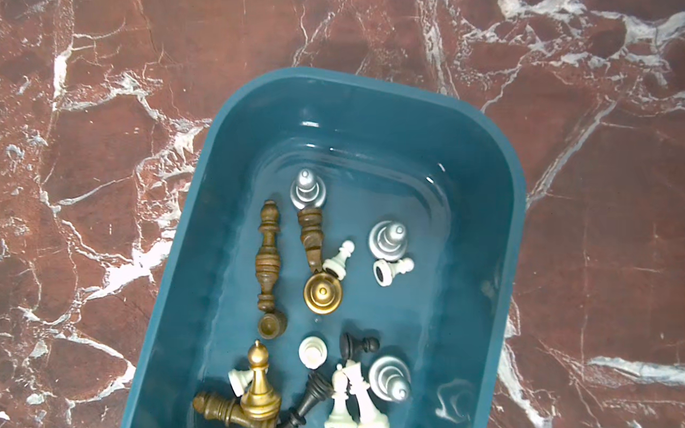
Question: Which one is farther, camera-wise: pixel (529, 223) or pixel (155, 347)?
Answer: I'd go with pixel (529, 223).

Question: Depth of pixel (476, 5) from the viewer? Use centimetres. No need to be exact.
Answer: Depth: 29 centimetres.

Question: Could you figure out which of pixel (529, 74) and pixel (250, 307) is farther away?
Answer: It's pixel (529, 74).

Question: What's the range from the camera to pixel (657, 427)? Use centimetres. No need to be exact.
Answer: Pixel (657, 427) sits about 24 centimetres away.

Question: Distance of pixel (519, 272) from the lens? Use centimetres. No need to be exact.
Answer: The depth is 25 centimetres.

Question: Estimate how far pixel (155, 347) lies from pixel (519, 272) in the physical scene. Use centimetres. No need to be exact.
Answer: Around 23 centimetres.

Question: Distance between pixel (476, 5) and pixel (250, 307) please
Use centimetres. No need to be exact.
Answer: ~26 centimetres

